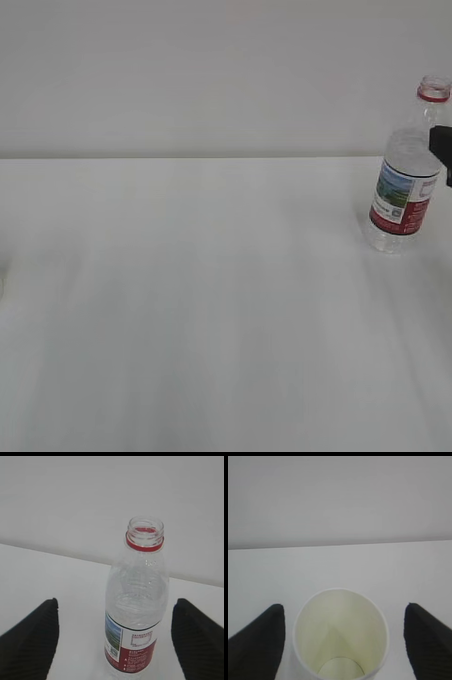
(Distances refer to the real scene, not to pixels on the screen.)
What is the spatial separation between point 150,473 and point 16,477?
0.249 m

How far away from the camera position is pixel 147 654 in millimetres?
268

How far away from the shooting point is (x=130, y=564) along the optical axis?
0.666 ft

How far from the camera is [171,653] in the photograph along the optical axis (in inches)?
13.47

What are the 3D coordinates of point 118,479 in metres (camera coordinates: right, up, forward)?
(0.011, 0.147, 0.373)

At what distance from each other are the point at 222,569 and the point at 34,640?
42.4 cm

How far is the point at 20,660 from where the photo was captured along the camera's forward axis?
0.076 m

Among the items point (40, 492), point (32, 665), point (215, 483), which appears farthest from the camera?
point (40, 492)

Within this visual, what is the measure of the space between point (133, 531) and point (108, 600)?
0.259ft

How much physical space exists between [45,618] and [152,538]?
11.4 cm

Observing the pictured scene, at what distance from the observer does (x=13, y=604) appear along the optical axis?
1.333ft

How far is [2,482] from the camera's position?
0.440 metres

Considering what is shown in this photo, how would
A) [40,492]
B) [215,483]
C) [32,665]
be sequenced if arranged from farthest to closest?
1. [40,492]
2. [215,483]
3. [32,665]

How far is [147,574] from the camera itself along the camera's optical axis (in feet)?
0.669

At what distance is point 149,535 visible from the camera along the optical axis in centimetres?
18.6

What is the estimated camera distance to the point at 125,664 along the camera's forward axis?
0.272 meters

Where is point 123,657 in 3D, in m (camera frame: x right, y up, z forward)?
(0.012, -0.101, 0.264)

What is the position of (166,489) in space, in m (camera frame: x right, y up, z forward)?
(0.088, 0.126, 0.364)

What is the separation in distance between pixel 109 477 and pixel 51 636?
0.325 m

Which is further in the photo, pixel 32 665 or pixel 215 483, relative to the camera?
pixel 215 483

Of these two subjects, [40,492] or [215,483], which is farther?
[40,492]

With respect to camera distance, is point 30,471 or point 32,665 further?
point 30,471

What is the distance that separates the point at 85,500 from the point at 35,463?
103mm
